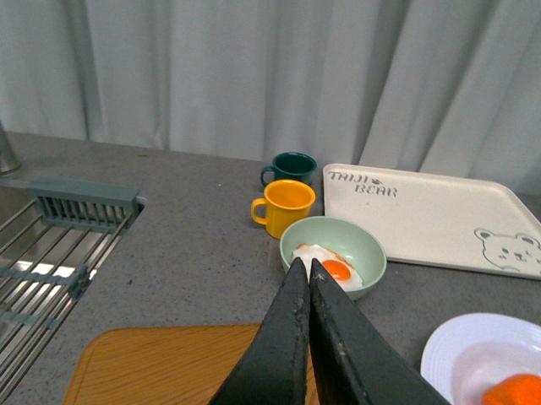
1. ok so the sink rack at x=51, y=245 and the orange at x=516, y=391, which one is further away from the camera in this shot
The farther one is the sink rack.
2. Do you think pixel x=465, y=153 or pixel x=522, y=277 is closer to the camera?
Closer: pixel x=522, y=277
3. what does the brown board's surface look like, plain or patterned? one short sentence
It has a wood-grain pattern.
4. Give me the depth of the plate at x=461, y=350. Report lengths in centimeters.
It's 35.6 cm away.
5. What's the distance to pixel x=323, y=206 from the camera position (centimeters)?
That's 60.5 cm.
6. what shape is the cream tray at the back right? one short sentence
It's a rectangle with rounded corners.
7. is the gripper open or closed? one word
Closed
